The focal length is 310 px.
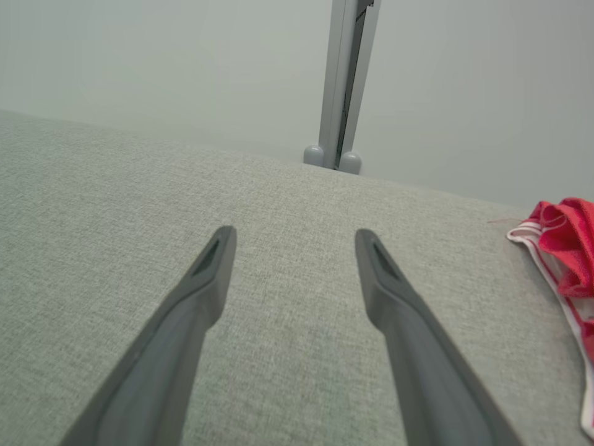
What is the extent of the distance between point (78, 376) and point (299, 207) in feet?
0.52

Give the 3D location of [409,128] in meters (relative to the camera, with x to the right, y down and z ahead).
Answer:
(0.188, -0.158, 0.498)

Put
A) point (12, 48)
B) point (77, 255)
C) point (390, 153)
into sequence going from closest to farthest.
point (77, 255) → point (390, 153) → point (12, 48)

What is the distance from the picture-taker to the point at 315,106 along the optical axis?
525mm

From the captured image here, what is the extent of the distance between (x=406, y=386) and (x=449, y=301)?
11.7cm

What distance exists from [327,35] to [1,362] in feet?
1.66

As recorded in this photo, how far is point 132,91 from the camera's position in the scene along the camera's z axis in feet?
2.04

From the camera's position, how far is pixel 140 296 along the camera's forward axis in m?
0.15

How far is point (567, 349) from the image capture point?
0.15 m

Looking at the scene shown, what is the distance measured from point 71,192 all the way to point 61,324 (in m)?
0.12

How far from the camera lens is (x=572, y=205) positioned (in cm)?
19.3

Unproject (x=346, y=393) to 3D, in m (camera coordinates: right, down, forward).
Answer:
(0.021, 0.071, 0.126)

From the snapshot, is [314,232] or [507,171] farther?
[507,171]

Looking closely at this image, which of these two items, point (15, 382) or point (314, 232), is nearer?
point (15, 382)

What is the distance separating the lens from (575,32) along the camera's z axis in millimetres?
356

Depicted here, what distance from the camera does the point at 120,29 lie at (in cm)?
54.5

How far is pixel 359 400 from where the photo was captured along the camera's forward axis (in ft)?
0.41

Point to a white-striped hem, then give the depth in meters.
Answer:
(547,273), 0.184 meters
